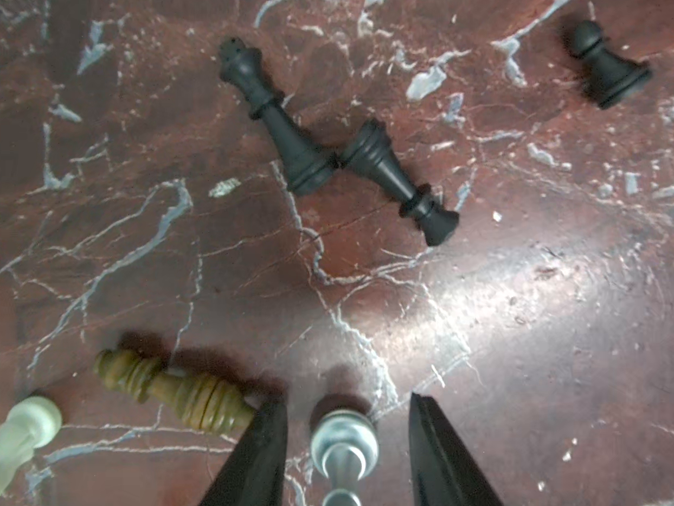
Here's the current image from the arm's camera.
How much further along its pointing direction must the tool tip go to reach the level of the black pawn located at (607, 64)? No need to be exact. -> about 2 in
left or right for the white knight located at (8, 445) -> left
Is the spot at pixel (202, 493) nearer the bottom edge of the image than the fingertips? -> yes
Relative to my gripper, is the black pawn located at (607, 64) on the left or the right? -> right
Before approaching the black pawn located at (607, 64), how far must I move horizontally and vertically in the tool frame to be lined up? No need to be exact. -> right by 3 in, up by 3 in
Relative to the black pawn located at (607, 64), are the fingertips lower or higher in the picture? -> lower
